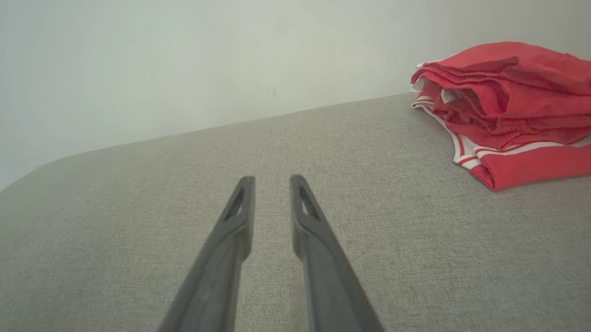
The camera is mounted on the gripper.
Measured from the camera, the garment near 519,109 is 21.1 centimeters away.
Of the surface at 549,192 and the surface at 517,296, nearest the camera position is the surface at 517,296.
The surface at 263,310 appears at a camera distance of 17.4 centimeters.
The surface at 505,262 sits 17.0 centimeters from the camera.
